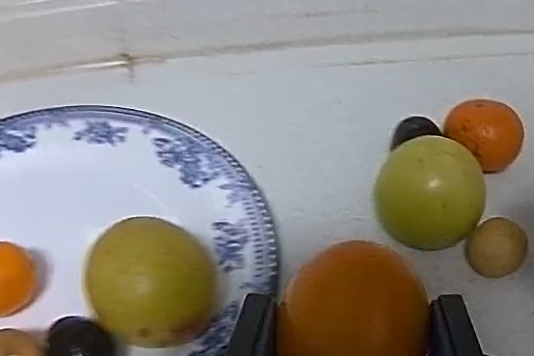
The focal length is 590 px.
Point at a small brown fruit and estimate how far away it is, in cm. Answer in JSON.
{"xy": [497, 246], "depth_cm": 24.5}
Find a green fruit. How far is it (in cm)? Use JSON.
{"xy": [430, 191], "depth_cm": 24.6}
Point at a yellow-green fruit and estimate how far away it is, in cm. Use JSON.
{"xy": [150, 280], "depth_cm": 19.0}
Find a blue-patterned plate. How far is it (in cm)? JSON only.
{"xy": [167, 150], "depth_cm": 28.8}
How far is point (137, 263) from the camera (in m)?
0.191
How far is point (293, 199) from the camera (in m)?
0.285
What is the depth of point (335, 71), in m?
0.373
